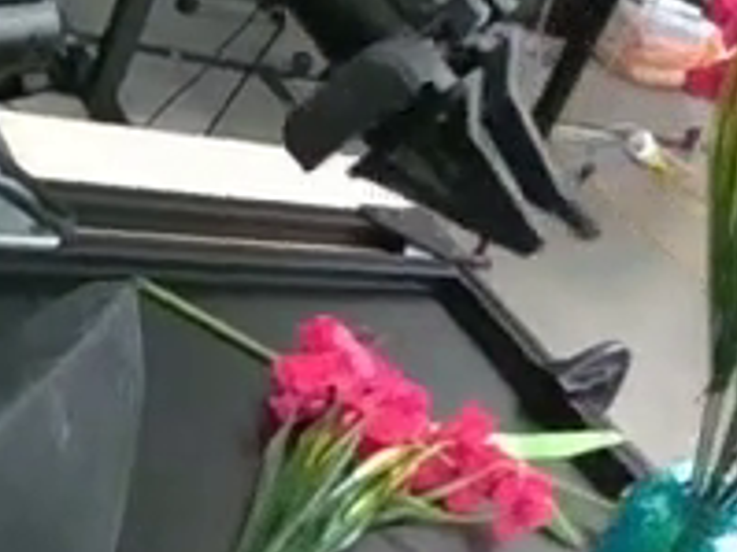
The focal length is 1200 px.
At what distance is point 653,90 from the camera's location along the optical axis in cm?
508.5

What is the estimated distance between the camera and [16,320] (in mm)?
609

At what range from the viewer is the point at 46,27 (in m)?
0.548

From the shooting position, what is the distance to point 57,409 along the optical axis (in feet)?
0.286

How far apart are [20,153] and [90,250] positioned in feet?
0.348

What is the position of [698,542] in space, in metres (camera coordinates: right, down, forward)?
(0.121, 0.096, 0.448)

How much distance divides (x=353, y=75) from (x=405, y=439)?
256mm

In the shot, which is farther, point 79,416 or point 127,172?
point 127,172

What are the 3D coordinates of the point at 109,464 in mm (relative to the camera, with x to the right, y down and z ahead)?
(-20, 15, 99)

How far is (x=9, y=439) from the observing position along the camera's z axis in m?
0.079

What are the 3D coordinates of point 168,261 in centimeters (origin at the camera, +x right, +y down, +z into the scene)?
(-11.2, -1.0, 69.0)

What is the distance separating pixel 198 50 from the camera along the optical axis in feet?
11.105

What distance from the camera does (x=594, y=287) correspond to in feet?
10.540

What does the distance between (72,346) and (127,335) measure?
11 mm

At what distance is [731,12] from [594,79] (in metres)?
4.638

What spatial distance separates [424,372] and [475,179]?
1.005ft

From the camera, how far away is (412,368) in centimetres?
72.2

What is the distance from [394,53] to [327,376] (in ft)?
0.898

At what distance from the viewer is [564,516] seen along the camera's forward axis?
2.124ft
